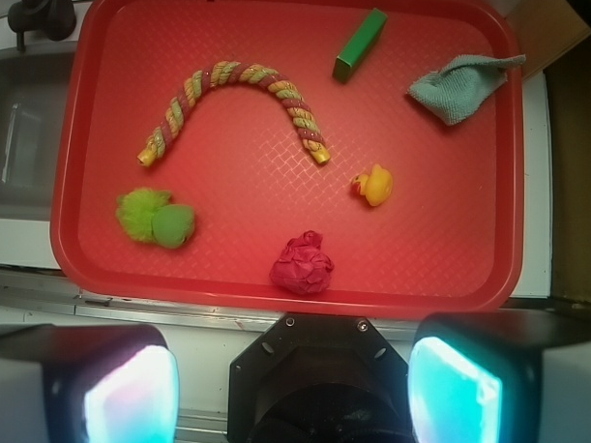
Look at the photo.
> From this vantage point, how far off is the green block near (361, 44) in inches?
10.9 inches
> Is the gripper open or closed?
The gripper is open.
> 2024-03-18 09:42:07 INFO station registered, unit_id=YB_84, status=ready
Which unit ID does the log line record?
The log line records the unit ID YB_84.
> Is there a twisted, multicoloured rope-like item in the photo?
Yes, a twisted, multicoloured rope-like item is there.
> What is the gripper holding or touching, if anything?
Nothing at all
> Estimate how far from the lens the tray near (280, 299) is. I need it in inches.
10.6 inches
